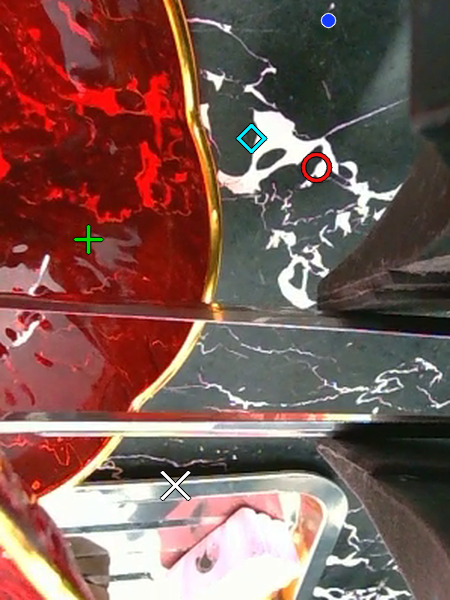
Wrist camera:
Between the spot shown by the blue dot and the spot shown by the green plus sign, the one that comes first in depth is the spot shown by the blue dot.
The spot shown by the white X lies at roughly 25 cm from the camera.
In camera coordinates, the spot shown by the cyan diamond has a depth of 18 cm.
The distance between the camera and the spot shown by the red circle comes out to 19 cm.
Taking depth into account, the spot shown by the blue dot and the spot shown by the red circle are 4 cm apart.
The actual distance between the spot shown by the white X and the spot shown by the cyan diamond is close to 15 cm.
